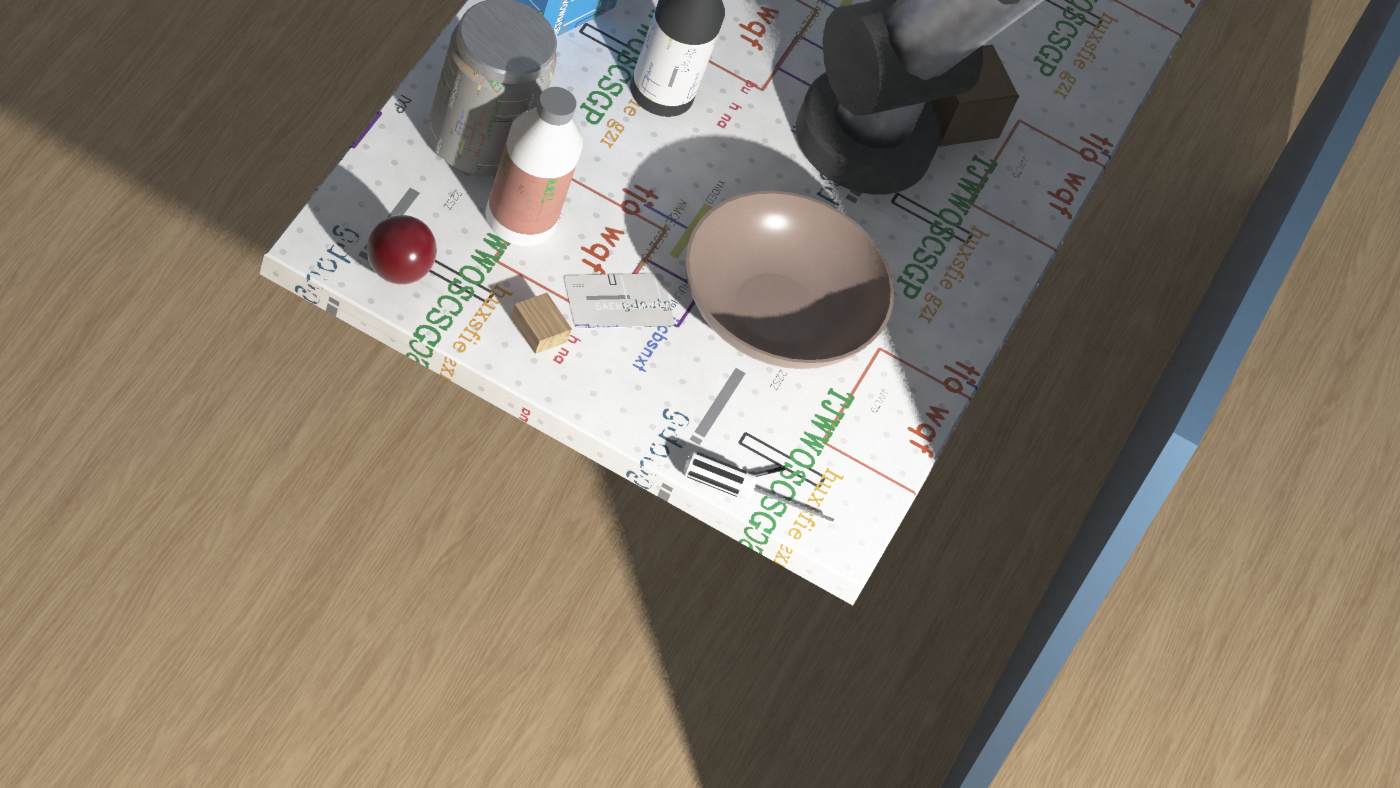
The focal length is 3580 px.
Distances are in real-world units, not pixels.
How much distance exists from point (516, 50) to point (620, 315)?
23.4 cm

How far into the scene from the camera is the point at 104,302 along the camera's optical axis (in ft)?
12.213

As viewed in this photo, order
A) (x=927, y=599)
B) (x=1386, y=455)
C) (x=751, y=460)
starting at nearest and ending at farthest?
1. (x=751, y=460)
2. (x=927, y=599)
3. (x=1386, y=455)

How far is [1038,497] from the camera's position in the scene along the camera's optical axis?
3.868m

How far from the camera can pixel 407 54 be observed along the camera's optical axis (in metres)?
4.019

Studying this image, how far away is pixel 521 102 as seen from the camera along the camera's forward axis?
2.935 meters

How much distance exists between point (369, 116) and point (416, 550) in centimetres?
56.8

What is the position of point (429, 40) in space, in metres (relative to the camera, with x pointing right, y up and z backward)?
(-0.305, 0.399, -4.039)

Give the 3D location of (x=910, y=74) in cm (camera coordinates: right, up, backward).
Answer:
(17.6, 26.7, -299.5)

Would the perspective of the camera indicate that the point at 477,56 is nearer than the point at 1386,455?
Yes

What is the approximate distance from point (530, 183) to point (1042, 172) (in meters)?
0.509

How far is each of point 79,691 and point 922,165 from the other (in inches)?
39.07

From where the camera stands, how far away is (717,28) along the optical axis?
3.023 m

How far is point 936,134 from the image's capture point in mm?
3115

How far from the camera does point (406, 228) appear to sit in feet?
9.469

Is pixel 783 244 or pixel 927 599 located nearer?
pixel 783 244

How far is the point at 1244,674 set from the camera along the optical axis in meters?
3.796
